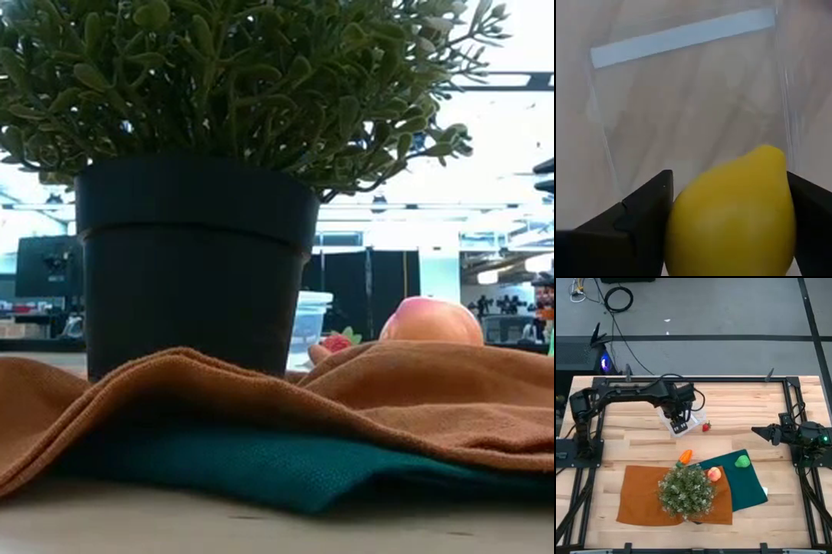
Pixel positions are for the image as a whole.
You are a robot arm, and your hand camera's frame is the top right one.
What's the spacing between the jaw tips and the yellow lemon seen at (x=731, y=210) in m? -> 0.04
